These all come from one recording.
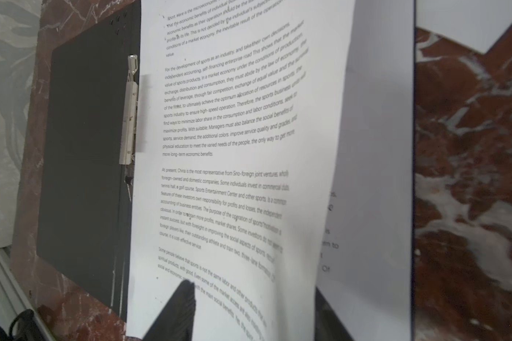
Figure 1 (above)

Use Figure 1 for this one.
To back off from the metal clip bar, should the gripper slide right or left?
right
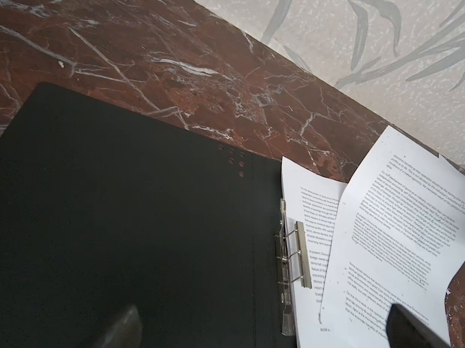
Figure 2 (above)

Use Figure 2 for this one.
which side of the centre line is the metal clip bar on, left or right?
right
